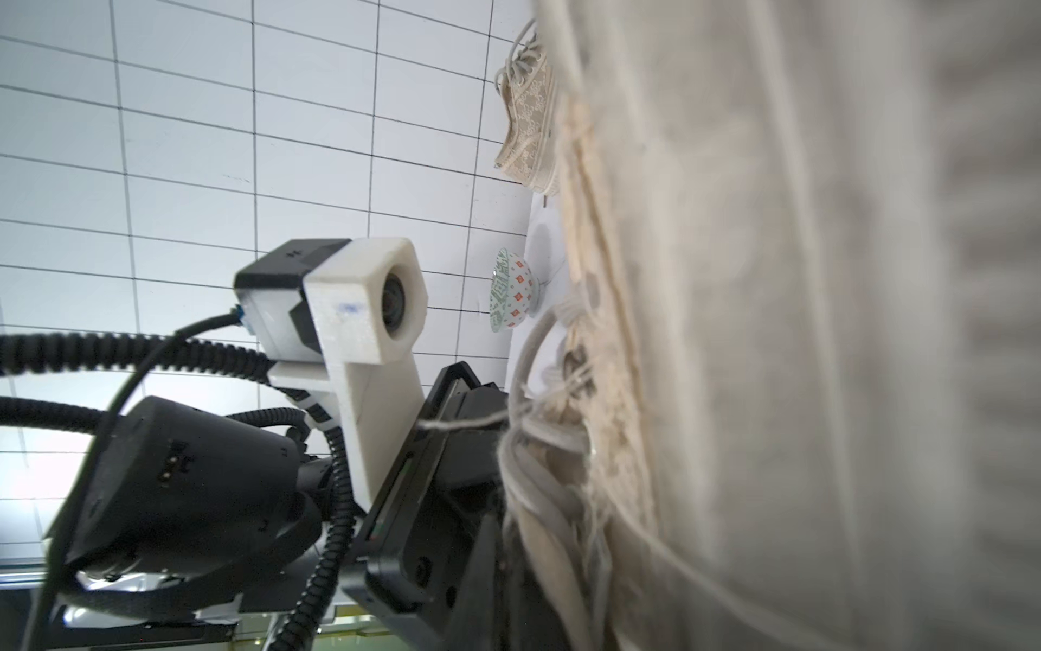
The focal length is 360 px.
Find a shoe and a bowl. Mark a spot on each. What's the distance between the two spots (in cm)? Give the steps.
Shoe: pixel (526, 84), depth ≈ 42.4 cm
Bowl: pixel (515, 283), depth ≈ 49.4 cm
Offset across the image ≈ 20.8 cm
Depth offset = 49.4 - 42.4 = 7.0 cm
Straight-line distance = √(offset across the image² + depth offset²) = √(20.8² + 7.0²) = 21.9 cm
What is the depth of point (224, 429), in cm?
16.0
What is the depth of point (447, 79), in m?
0.573
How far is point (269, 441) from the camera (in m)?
0.174
